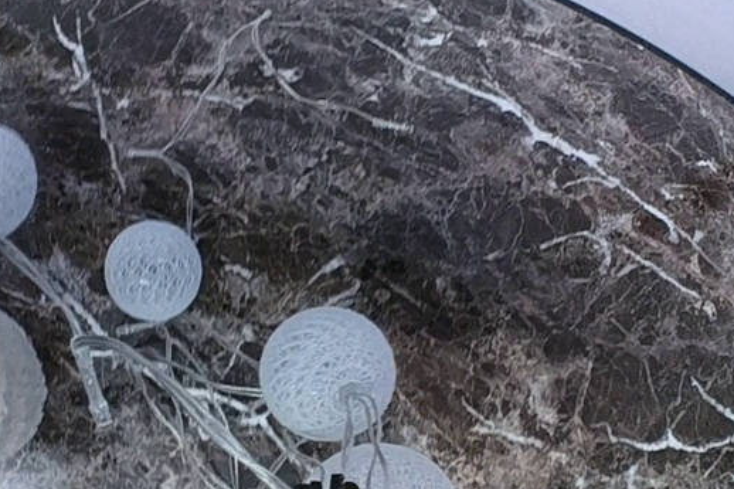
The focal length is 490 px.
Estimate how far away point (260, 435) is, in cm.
24.4
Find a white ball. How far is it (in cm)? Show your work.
Location: (328, 350)
Endpoints: (260, 373), (394, 373)
Apparent size = 394 − 260 = 134 px
True size ≈ 6.3 cm
Depth = focal length × true size ÷ apparent size = 490 × 6.3 ÷ 134 = 23.0 cm
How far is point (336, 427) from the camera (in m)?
0.21
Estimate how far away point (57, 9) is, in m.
0.30
